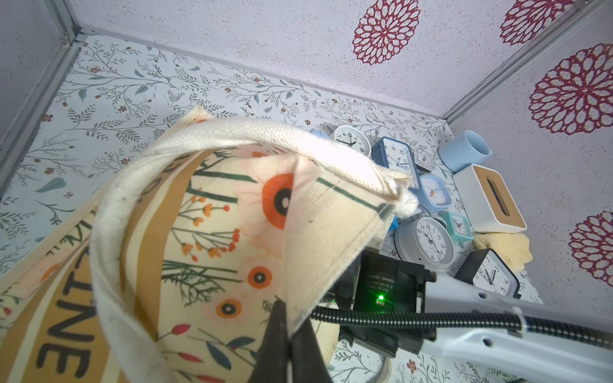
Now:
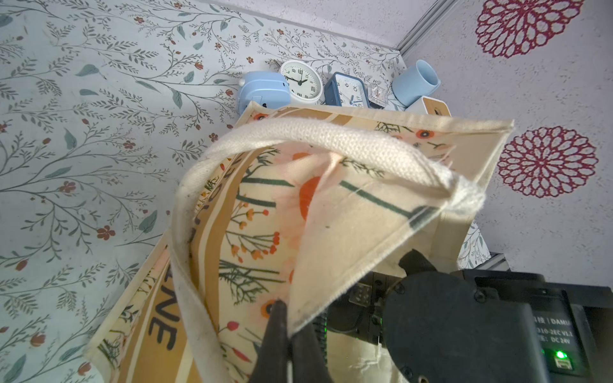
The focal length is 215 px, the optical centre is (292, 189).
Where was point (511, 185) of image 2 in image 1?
[591, 271]
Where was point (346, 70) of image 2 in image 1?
[392, 134]
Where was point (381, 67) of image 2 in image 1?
[427, 134]
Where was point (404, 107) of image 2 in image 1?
[452, 173]
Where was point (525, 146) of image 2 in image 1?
[603, 228]
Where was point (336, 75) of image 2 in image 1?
[384, 139]
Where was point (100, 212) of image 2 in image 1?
hidden
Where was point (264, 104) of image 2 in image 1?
hidden
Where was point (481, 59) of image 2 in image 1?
[538, 134]
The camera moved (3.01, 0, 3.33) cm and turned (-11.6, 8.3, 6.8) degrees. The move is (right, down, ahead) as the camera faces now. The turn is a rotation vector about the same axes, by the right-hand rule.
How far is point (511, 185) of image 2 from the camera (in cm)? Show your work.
In image 1: (591, 271)
Lens distortion: small
With the camera's turn undone = (591, 271) rotated by (11.6, -8.3, -6.8) degrees = (510, 188)
Parallax in y = 188 − 185 = 3 px, too small to triangulate
Depth ≈ 60.2 cm
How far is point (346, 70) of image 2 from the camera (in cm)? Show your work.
In image 1: (392, 134)
Lens distortion: small, but non-square pixels can throw off triangulation
Depth ≈ 59.1 cm
